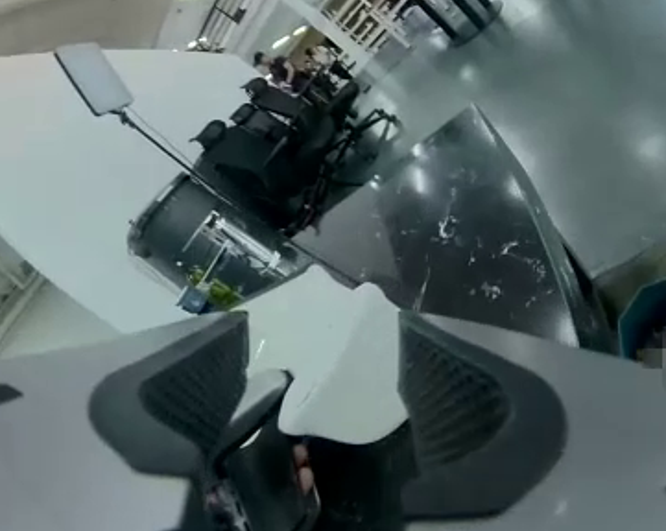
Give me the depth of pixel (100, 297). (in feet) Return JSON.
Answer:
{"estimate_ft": 3.7}
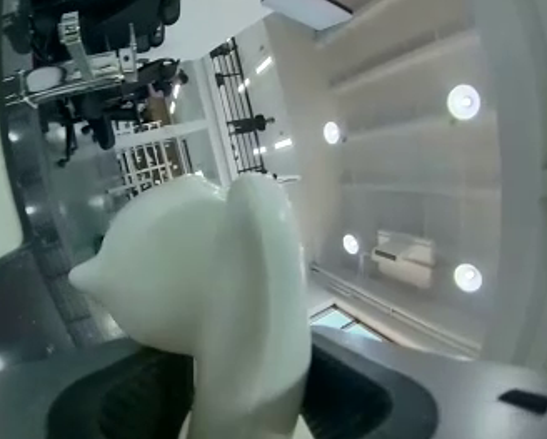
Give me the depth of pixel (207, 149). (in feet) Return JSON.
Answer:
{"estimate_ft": 19.9}
